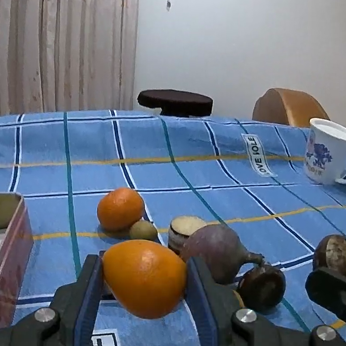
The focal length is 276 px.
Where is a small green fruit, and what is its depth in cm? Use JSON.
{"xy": [142, 229], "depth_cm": 24.3}
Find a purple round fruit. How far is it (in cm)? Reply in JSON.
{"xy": [214, 253], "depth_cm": 18.9}
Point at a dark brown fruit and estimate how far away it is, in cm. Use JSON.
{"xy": [263, 287], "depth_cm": 17.5}
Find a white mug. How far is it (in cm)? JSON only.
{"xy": [328, 152], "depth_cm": 38.0}
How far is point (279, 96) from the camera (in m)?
1.369
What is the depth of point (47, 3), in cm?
117.6
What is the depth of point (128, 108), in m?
2.580
